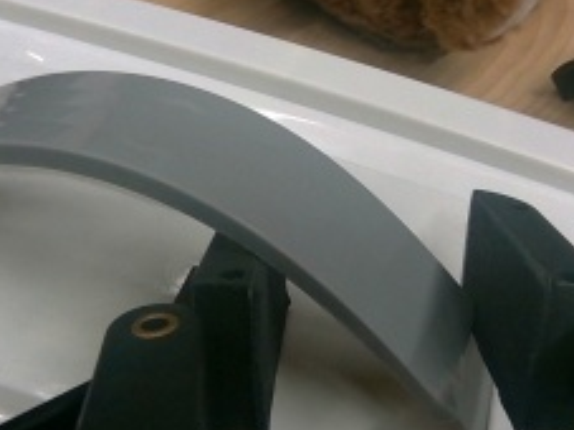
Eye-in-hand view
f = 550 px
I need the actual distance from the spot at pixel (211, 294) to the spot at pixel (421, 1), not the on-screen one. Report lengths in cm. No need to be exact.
27 centimetres or so.
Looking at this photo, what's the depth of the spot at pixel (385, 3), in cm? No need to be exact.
It's about 33 centimetres away.
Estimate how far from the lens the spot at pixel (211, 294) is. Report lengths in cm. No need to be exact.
Estimated at 8 centimetres.
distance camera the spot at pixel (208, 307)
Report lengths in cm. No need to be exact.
The depth is 8 centimetres.
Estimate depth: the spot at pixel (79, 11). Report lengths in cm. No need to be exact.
Roughly 19 centimetres.
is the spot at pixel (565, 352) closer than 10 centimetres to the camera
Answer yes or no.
Yes
